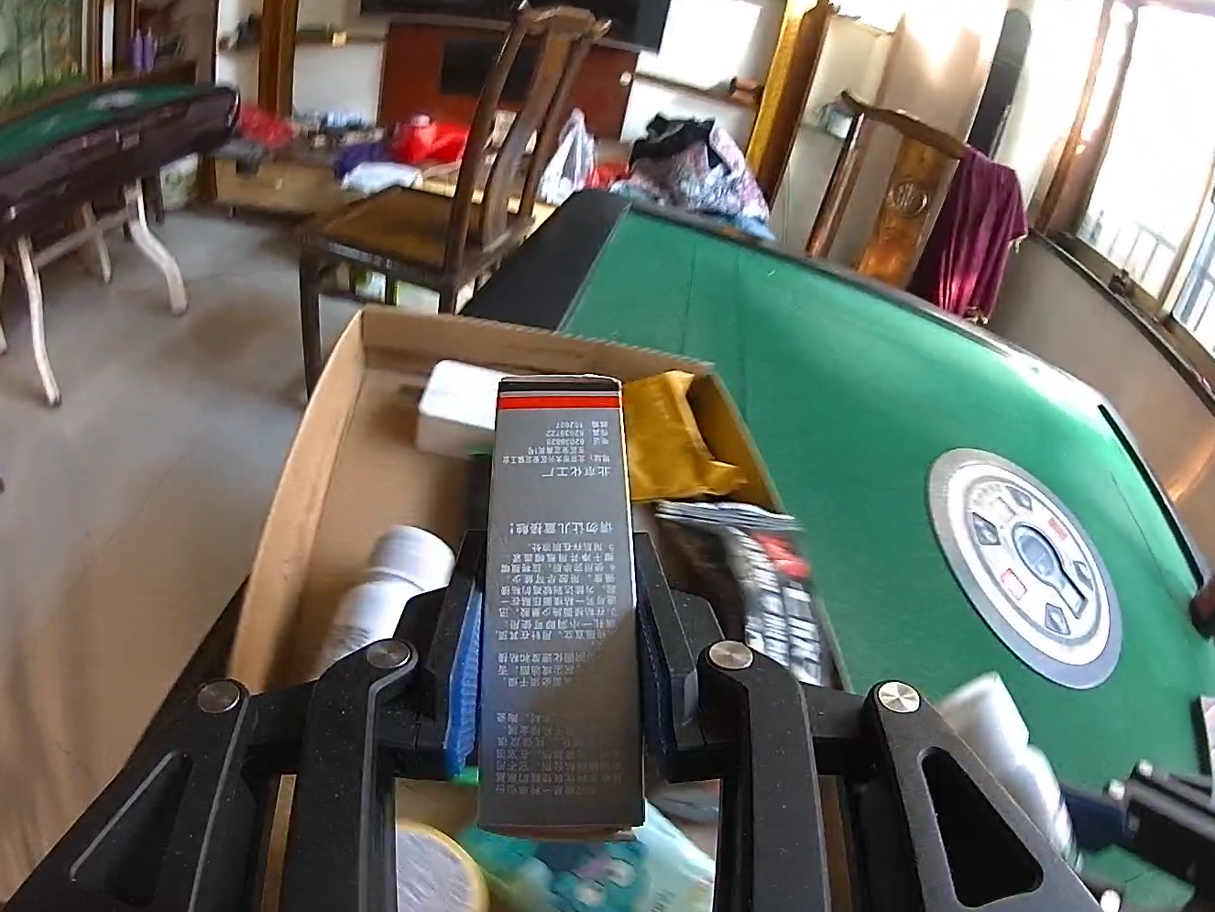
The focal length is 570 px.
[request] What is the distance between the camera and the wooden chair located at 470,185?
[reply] 897 millimetres
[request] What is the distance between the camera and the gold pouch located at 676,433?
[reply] 255 millimetres
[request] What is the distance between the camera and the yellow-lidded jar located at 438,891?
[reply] 100 millimetres
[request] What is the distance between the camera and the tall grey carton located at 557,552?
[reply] 97 millimetres
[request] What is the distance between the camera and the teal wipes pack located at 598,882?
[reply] 117 millimetres
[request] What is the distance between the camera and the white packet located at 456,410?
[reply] 250 millimetres
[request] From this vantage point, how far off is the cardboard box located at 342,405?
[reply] 255 millimetres
